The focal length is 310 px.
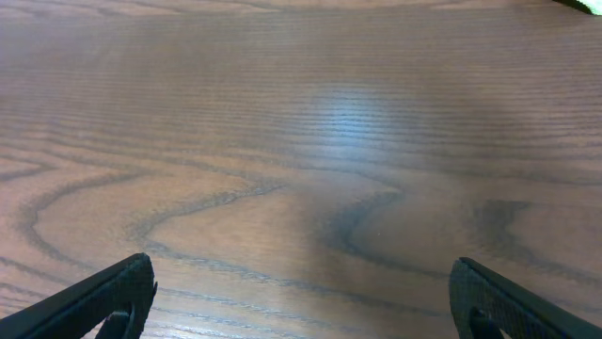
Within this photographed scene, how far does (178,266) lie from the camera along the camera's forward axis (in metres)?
0.20

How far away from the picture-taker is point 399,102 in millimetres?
234

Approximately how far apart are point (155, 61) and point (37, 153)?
0.419 feet

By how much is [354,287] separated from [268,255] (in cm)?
5.7

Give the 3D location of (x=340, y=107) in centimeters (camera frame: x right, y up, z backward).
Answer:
(3.3, 4.7, -23.9)

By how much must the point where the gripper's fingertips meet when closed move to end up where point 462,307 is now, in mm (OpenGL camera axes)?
(48, -6, 7)

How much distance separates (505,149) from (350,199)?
112mm

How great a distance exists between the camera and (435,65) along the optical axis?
0.24 meters

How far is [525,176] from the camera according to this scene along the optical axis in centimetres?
19.8

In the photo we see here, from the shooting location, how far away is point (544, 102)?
0.22m

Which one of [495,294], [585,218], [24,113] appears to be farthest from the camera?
[24,113]

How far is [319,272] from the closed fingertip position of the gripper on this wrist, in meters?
0.10

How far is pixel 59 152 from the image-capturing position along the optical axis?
0.26m

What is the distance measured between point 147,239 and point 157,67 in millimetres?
163

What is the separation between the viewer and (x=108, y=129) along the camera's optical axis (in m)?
0.26

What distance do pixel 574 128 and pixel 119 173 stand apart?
0.33 metres

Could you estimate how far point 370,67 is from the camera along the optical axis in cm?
25.2

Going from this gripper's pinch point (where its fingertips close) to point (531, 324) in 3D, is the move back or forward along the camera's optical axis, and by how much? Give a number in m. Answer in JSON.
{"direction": "back", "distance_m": 0.032}

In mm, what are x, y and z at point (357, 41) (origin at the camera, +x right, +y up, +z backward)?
(52, 110, -266)

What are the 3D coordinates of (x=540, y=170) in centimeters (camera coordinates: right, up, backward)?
(15.9, -0.2, -19.8)

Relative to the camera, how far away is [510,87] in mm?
228

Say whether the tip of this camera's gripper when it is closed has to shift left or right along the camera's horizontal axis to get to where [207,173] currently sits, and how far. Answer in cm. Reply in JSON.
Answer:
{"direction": "left", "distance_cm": 6.8}

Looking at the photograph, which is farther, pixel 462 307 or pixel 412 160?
pixel 412 160

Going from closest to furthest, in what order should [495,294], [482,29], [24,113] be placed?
[495,294] → [482,29] → [24,113]

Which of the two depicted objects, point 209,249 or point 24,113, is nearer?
point 209,249

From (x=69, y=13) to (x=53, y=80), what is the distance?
3.91 inches

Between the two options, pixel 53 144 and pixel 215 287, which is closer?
pixel 215 287
